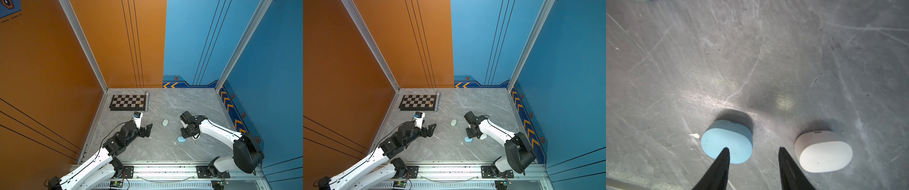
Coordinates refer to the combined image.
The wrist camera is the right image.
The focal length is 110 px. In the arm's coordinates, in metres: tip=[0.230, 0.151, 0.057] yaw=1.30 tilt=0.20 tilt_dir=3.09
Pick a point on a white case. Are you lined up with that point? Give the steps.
White case: at (824, 152)
Where the gripper would land: (754, 123)
Error right in the image ≈ 0.078 m
Error up in the image ≈ -0.019 m
Image right, in the arm's axes = (cos(yaw), sin(yaw)) = (cos(1.30), sin(1.30)) = (0.267, 0.964)
Image up, in the arm's axes = (-sin(yaw), cos(yaw)) = (-0.964, 0.267)
Move = error right × image right + error up × image up = 0.078 × (0.267, 0.964) + (-0.019) × (-0.964, 0.267) = (0.039, 0.070) m
Goal = tip + move = (0.230, 0.151) + (0.039, 0.070) = (0.269, 0.221) m
Distance to move = √(0.039² + 0.070²) = 0.080 m
Lined up (within 0.02 m)? 0.080 ≥ 0.02, so no
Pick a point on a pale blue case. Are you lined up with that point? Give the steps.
Pale blue case: at (724, 136)
Where the gripper would land: (754, 123)
Error right in the image ≈ -0.034 m
Error up in the image ≈ -0.002 m
Image right, in the arm's axes = (cos(yaw), sin(yaw)) = (cos(1.30), sin(1.30)) = (0.267, 0.964)
Image up, in the arm's axes = (-sin(yaw), cos(yaw)) = (-0.964, 0.267)
Move = error right × image right + error up × image up = -0.034 × (0.267, 0.964) + (-0.002) × (-0.964, 0.267) = (-0.007, -0.033) m
Goal = tip + move = (0.230, 0.151) + (-0.007, -0.033) = (0.223, 0.118) m
Distance to move = √((-0.007)² + (-0.033)²) = 0.034 m
Lined up (within 0.02 m)? 0.034 ≥ 0.02, so no
